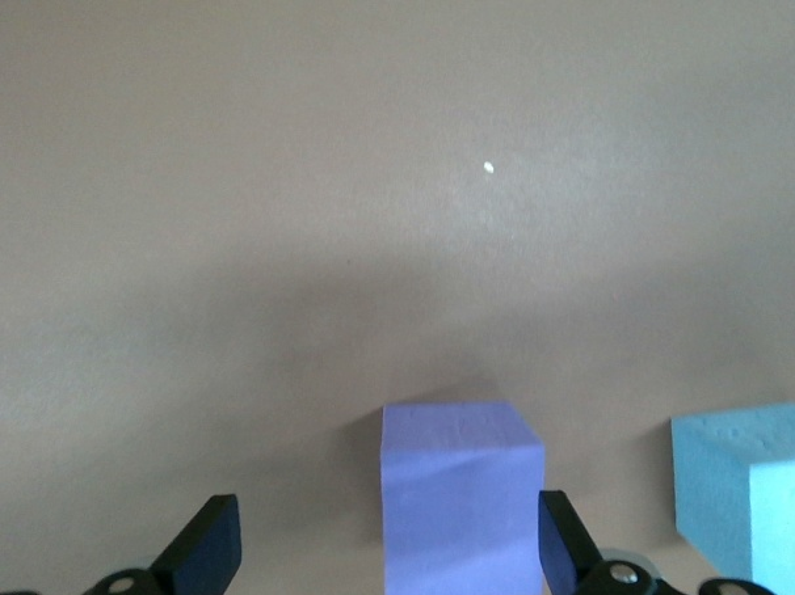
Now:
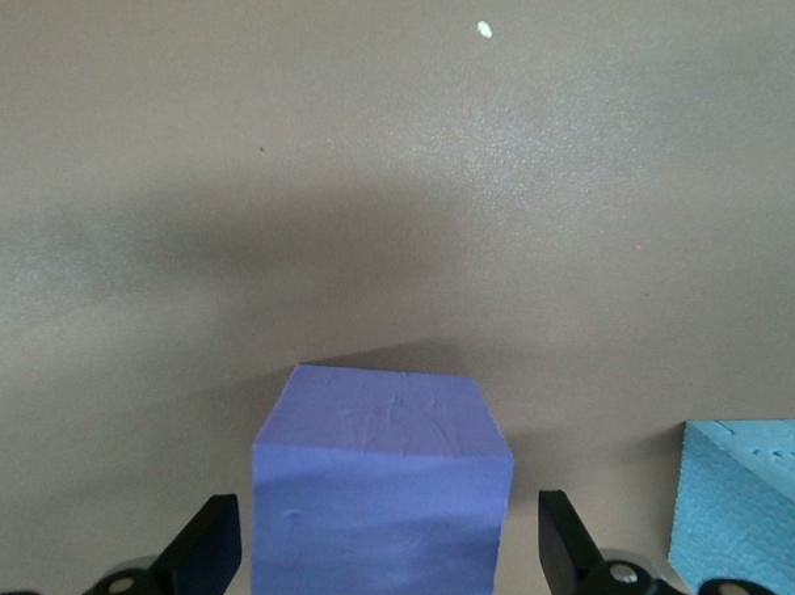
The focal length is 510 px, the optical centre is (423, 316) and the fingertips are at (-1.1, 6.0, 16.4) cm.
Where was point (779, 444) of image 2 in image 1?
[737, 424]
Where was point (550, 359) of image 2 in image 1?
[563, 383]
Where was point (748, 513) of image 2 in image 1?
[716, 476]
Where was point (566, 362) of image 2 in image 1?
[575, 384]
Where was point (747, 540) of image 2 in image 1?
[718, 497]
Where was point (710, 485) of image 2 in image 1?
[692, 462]
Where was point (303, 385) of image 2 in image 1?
[395, 418]
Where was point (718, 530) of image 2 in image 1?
[701, 494]
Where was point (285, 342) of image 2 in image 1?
[372, 390]
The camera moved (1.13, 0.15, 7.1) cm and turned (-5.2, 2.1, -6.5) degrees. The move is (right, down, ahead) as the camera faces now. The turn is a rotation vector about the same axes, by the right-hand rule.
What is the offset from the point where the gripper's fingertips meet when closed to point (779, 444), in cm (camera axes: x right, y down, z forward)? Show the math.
Same point in image 1: (737, 424)
Lens distortion: small
With the camera's turn undone = (737, 424) rotated by (5.2, -2.1, 6.5) degrees = (696, 407)
Disparity in x = 696 - 779 = -83 px
Pixels from centre = 696 - 423 = 273 px
Depth = (focal length × move right - pixels from centre × move ahead) / disparity = (510 × 1.13 - 273 × 7.1) / (-83) = (576.3 - 1938.3) / (-83) = -1362 / (-83) = 16.4 cm
Right of the camera ≈ 11.6 cm
Down from the camera ≈ 4.2 cm
From the fingertips = (right, down, depth) - fingertips = (11.6, 4.2, 16.4) - (-1.1, 6.0, 16.4) = (12.7, -1.8, 0.0) cm
If I closed now, would that point be between the fingertips? no
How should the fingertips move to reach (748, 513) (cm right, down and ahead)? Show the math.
Same point in image 1: (716, 476)
Lens distortion: small
With the camera's turn undone = (716, 476) rotated by (5.2, -2.1, 6.5) degrees = (668, 453)
Disparity in x = 668 - 748 = -80 px
Pixels from centre = 668 - 423 = 245 px
Depth = (focal length × move right - pixels from centre × move ahead) / disparity = (510 × 1.13 - 245 × 7.1) / (-80) = (576.3 - 1739.5) / (-80) = -1163.2 / (-80) = 14.5 cm
Right of the camera ≈ 9.4 cm
Down from the camera ≈ 5.7 cm
From the fingertips = (right, down, depth) - fingertips = (9.4, 5.7, 14.5) - (-1.1, 6.0, 16.4) = (10.5, -0.3, -1.9) cm
If I closed now, would that point be between the fingertips? no
